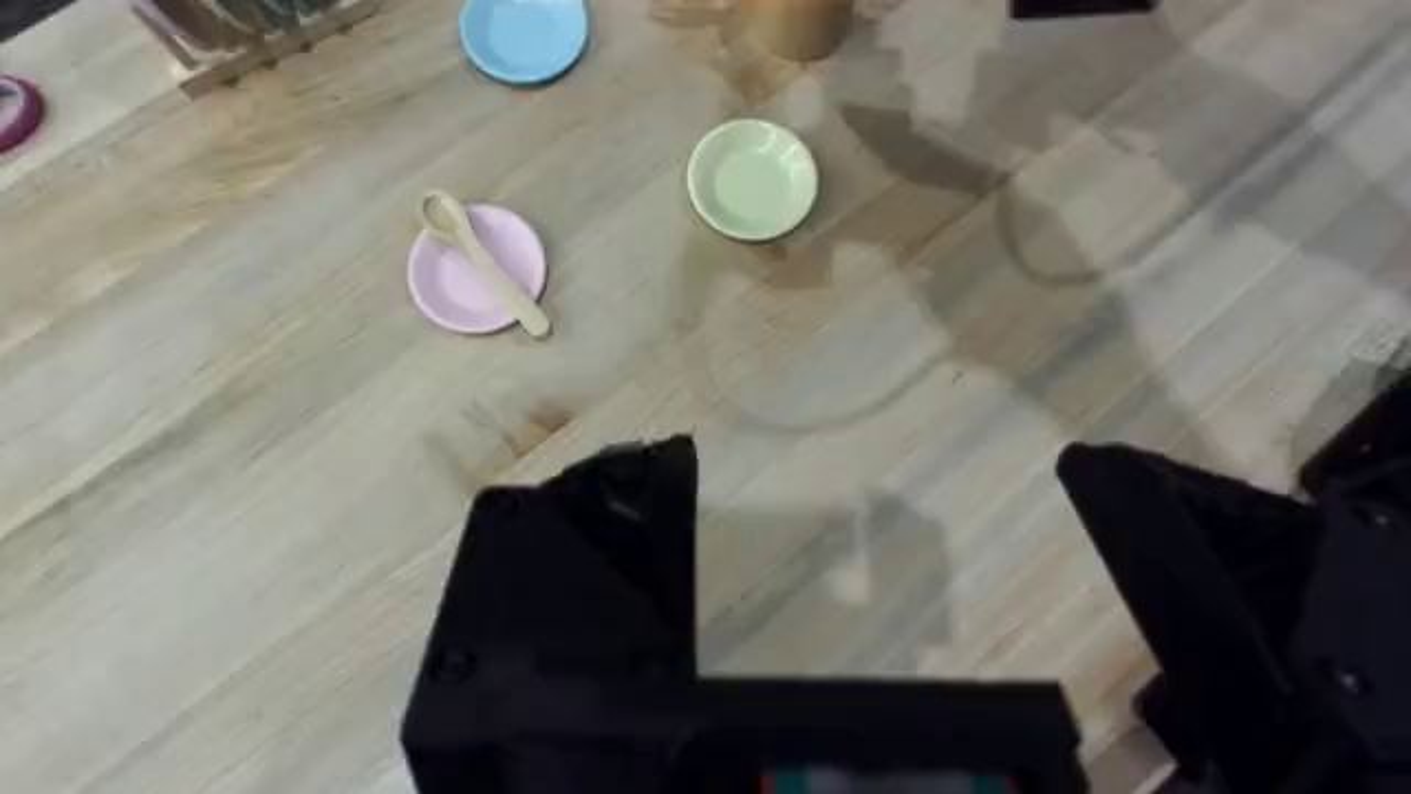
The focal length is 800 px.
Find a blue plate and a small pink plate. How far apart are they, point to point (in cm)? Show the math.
Blue plate: pixel (521, 34), depth ≈ 50.8 cm
Small pink plate: pixel (453, 298), depth ≈ 47.0 cm
Offset across the image ≈ 17.5 cm
Depth offset = 50.8 − 47.0 = 3.8 cm
Total distance = √(offset across the image² + depth offset²) = √(17.5² + 3.8²) = 17.9 cm
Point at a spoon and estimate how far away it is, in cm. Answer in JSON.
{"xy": [444, 212], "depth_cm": 47.1}
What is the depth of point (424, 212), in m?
0.472
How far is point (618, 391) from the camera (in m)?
0.467
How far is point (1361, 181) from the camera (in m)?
0.520
